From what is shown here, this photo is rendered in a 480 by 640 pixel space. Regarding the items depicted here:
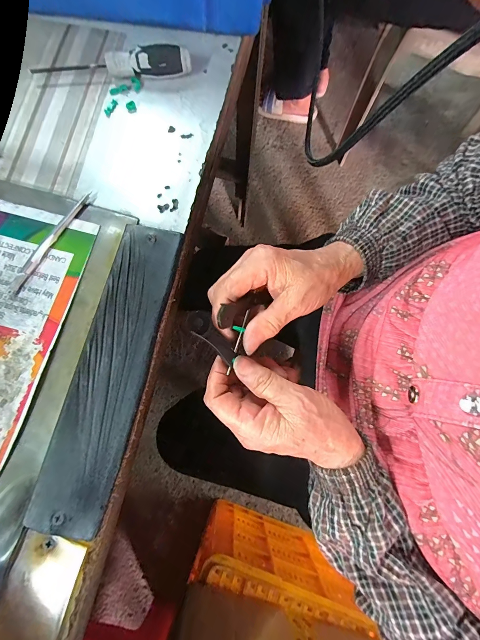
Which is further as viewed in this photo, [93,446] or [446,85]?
[446,85]

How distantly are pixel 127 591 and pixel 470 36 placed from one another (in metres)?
1.11

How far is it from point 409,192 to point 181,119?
0.805 feet

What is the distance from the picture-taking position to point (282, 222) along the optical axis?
0.98 m

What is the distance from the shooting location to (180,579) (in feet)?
2.51

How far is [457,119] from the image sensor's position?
3.674 ft

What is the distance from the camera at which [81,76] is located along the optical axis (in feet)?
0.91

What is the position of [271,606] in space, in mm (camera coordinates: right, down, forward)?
(56, 513, 508)

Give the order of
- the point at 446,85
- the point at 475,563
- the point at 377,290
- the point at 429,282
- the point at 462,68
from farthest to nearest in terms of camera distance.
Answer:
1. the point at 446,85
2. the point at 462,68
3. the point at 377,290
4. the point at 429,282
5. the point at 475,563

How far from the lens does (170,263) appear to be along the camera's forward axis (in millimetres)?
227

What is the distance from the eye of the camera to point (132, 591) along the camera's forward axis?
29.46 inches

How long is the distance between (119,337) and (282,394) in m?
0.13

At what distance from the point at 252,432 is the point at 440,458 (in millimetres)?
125

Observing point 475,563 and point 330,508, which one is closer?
point 475,563

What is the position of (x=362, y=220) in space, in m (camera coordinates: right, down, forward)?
(0.116, -0.093, 0.266)

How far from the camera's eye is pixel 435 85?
1071mm

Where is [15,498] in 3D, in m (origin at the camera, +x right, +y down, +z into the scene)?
(-0.155, 0.124, 0.195)

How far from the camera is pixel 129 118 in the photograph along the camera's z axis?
0.27 metres

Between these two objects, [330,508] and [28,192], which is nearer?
[330,508]

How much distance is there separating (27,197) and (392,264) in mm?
336

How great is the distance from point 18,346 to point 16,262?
71 millimetres

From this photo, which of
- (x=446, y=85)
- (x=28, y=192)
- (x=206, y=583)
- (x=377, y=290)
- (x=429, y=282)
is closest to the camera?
(x=429, y=282)

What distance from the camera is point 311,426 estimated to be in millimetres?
202
